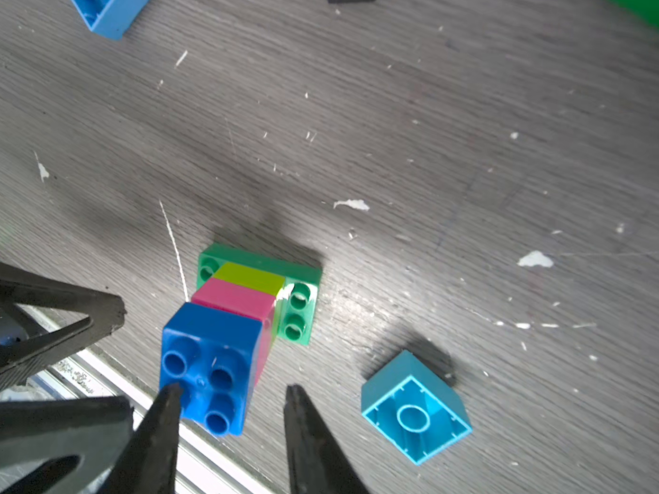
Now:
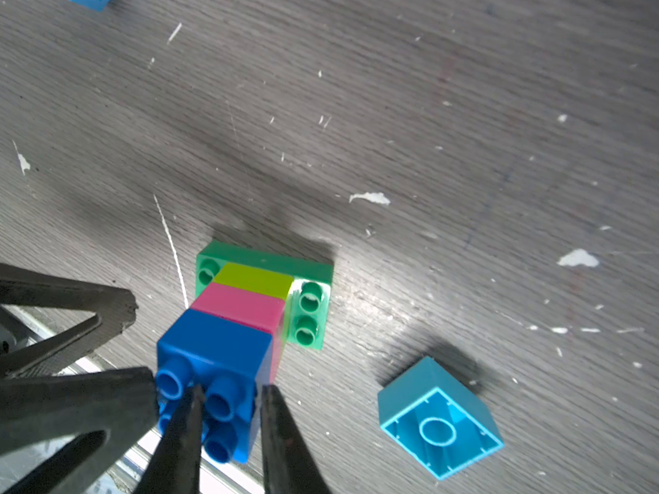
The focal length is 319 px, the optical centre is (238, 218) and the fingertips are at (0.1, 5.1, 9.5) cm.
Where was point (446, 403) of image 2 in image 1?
[419, 390]
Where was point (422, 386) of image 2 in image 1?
[399, 375]
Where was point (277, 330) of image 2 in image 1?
[268, 323]
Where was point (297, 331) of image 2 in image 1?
[286, 327]
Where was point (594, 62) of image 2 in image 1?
[538, 88]
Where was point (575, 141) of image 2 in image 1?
[526, 156]
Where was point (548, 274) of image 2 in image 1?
[510, 274]
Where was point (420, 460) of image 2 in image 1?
[399, 447]
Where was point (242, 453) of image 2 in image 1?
[237, 425]
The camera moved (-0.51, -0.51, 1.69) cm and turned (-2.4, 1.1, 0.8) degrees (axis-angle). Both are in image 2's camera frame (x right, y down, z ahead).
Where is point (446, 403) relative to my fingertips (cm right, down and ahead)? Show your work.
In image 1: (419, 390)
Lens distortion: small
Without the rotation = (419, 390) rotated by (2.4, -1.1, -0.8) degrees = (410, 369)
Disparity in x = 410 - 446 = -36 px
Pixels from centre = 410 - 238 = 172 px
Depth = (focal length × move right - pixels from centre × move ahead) / disparity = (319 × (-0.51) - 172 × 1.69) / (-36) = (-162.69 - 290.68) / (-36) = -453.37 / (-36) = 12.6 cm
Right of the camera ≈ 8.3 cm
Down from the camera ≈ 6.8 cm
From the fingertips = (right, down, depth) - fingertips = (8.3, 6.8, 12.6) - (0.1, 5.1, 9.5) = (8.2, 1.7, 3.1) cm
Between the fingers? no
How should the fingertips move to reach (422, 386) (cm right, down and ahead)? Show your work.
In image 1: (399, 375)
Lens distortion: small
Without the rotation = (399, 375) rotated by (2.4, -1.1, -0.8) degrees = (390, 355)
Disparity in x = 390 - 422 = -32 px
Pixels from centre = 390 - 238 = 152 px
Depth = (focal length × move right - pixels from centre × move ahead) / disparity = (319 × (-0.51) - 152 × 1.69) / (-32) = (-162.69 - 256.88) / (-32) = -419.57 / (-32) = 13.1 cm
Right of the camera ≈ 7.6 cm
Down from the camera ≈ 6.5 cm
From the fingertips = (right, down, depth) - fingertips = (7.6, 6.5, 13.1) - (0.1, 5.1, 9.5) = (7.5, 1.4, 3.6) cm
Between the fingers? no
